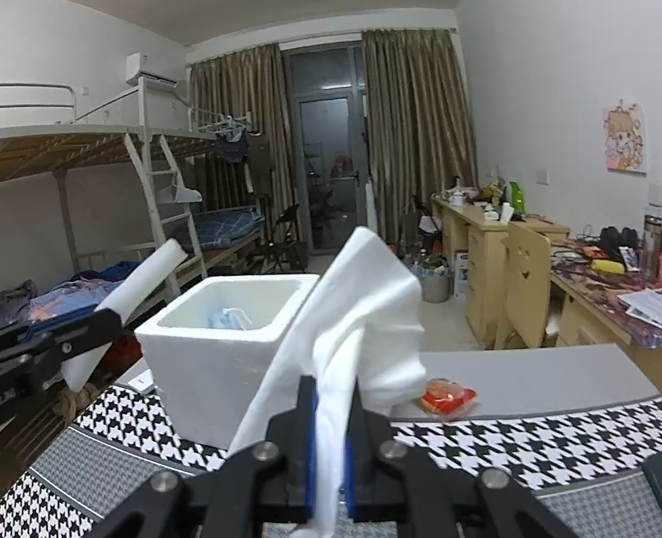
closer to camera (pixel (215,101) vs the white tissue at (358,321))	the white tissue at (358,321)
pixel (448,265)/pixel (59,329) farther from lens	pixel (448,265)
viewer distance to pixel (439,135)	3.41m
camera depth of pixel (399,151)	3.52m
pixel (437,135) camera range	3.41m
